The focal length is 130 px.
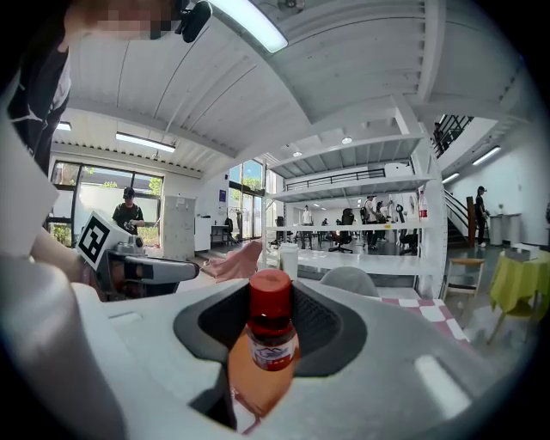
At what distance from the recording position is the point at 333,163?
1555 mm

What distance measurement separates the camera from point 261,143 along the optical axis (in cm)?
247.2

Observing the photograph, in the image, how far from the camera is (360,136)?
503.1 cm

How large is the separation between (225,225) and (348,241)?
13.243ft

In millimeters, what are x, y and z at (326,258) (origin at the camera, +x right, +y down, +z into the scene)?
(665, 507, 1512)

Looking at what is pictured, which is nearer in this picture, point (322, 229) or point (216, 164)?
point (322, 229)

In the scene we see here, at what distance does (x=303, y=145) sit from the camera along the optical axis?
6564 millimetres

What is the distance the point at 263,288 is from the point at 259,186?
6.531m

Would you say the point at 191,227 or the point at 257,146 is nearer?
the point at 257,146

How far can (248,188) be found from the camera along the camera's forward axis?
575.0 centimetres

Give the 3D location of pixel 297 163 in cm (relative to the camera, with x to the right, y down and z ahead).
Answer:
(32.7, -70.3, 160.6)

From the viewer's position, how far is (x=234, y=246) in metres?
4.611

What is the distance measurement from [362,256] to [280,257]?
1.468m

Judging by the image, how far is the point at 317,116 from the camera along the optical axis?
5.831 ft

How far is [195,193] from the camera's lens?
3925mm

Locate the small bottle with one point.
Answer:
(272,331)

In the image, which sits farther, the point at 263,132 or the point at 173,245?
the point at 173,245

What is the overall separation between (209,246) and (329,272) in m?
3.952
